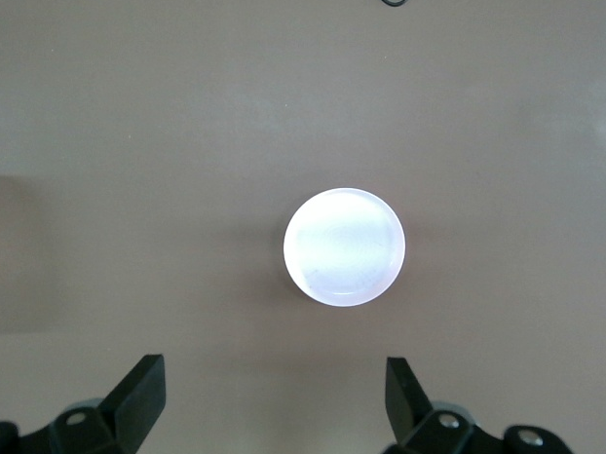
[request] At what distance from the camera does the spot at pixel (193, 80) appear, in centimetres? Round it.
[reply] About 56 centimetres.
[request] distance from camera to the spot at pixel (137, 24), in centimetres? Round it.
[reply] About 55 centimetres.
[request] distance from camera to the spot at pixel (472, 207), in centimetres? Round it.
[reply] About 58 centimetres.
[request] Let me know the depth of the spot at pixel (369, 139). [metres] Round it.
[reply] About 0.57 metres.
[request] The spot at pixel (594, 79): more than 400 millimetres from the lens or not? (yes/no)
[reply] Yes.
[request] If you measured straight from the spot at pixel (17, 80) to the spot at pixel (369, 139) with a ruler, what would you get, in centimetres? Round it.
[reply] About 53 centimetres.
